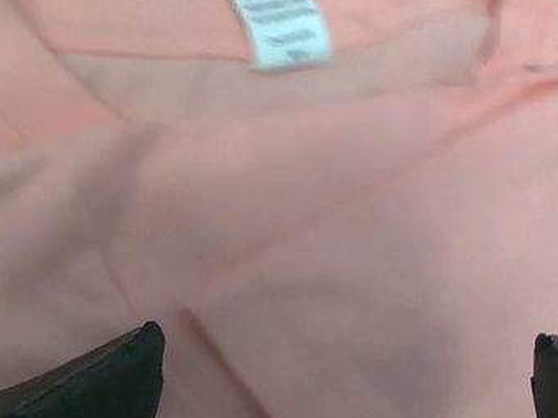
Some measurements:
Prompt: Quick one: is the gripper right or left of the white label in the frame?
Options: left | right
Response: right

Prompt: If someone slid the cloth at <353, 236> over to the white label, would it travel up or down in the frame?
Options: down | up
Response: up

